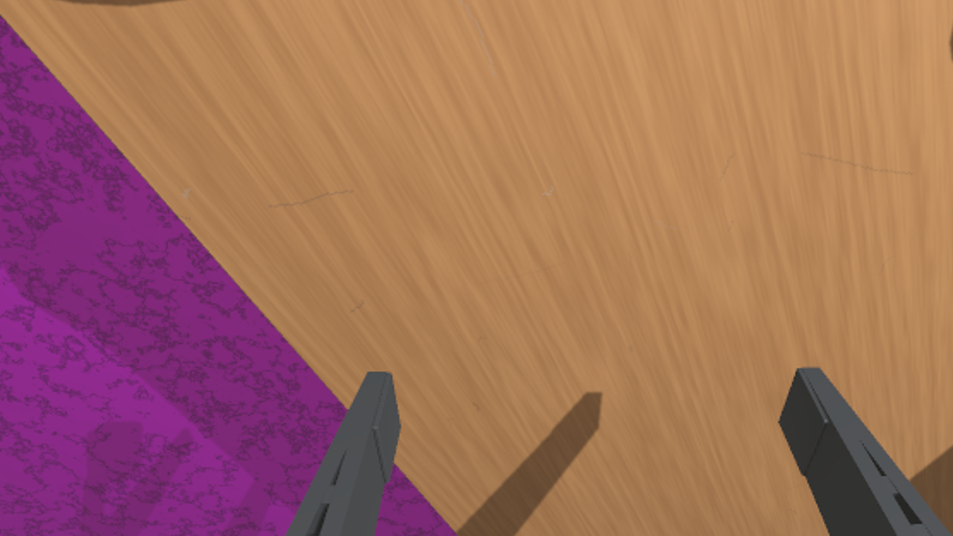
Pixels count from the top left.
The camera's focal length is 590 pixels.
(1) So is point (475, 286) left of the fingers, or right of them?
Solution: left
(2) lateral delta fingertips to point (893, 2)
Report lengths in centimetres. Leave out the unit. Positive means left.
Solution: -7
(3) find the forward offset of point (893, 2) from the fingertips along the gripper's axis
Report lengths in centimetres. Leave out the unit.
Solution: 5
(4) Check the distance from my fingertips to point (245, 185). Report lengths in centimetres. Leave out the unit.
Solution: 10
(5) If the gripper moves 9 centimetres in the direction it points, is it still short of point (475, 286), or not?
Solution: No.
